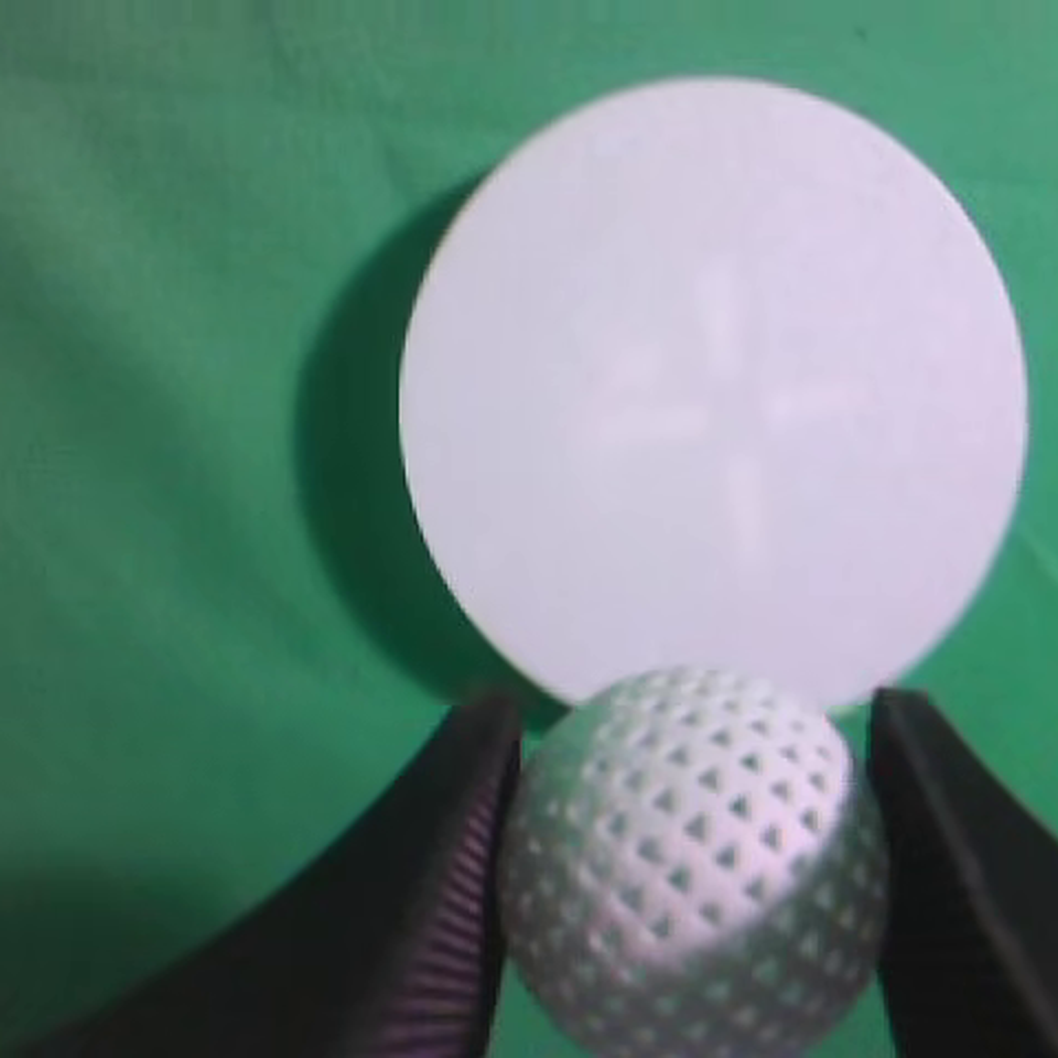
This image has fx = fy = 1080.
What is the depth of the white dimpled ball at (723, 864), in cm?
9.7
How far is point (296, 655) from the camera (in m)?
0.207
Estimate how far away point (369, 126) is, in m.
0.207
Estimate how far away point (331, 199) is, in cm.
20.7
